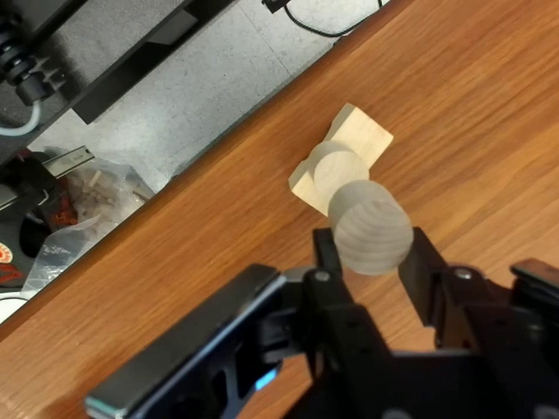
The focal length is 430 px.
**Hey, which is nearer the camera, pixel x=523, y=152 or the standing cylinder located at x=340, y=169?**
standing cylinder located at x=340, y=169

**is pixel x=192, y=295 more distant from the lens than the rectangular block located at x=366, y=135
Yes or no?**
Yes

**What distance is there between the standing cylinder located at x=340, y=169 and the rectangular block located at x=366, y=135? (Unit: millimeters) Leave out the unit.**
37

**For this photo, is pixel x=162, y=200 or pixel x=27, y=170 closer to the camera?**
pixel x=162, y=200

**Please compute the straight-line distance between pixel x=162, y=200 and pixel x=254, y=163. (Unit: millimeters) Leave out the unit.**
65

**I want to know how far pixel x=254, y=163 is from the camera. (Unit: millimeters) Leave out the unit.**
270

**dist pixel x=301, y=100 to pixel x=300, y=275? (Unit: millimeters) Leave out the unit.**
148

